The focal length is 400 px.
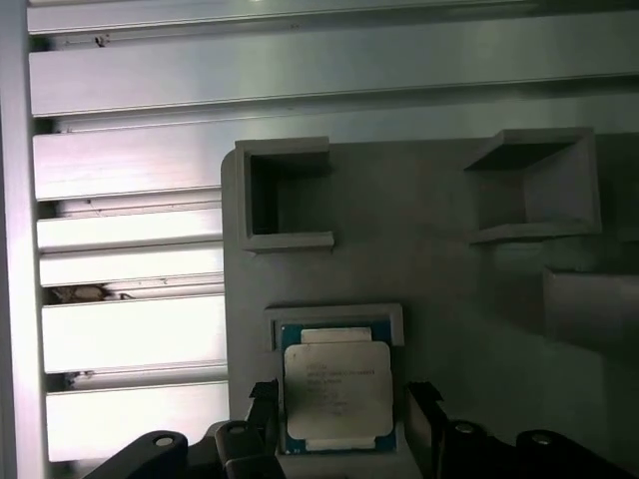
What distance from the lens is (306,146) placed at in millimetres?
140

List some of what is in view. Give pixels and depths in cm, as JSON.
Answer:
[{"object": "grey holder", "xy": [449, 259], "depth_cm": 17.4}, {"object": "cpu", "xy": [335, 384], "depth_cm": 15.8}]

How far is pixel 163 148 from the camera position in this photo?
0.599 feet

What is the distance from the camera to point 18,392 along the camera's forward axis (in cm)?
17.9

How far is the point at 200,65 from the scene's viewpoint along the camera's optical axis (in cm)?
18.4

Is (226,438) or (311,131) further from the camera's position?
(311,131)

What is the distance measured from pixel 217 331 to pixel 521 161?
0.150m

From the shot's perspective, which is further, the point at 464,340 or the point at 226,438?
the point at 464,340

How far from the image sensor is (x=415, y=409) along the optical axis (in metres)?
0.129

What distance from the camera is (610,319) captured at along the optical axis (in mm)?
138

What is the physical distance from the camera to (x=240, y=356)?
172mm

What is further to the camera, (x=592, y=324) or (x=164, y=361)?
(x=164, y=361)

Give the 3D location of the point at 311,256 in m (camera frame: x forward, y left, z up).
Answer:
(0.175, 0.004, -0.006)

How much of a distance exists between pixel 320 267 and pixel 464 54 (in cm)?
12.1

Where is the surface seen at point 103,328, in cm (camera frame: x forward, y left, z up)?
(18.0, 9.9, -3.9)

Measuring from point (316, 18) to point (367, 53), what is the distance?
3.0cm

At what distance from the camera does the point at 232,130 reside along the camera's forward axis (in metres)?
0.183

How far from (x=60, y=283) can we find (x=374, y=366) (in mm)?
148
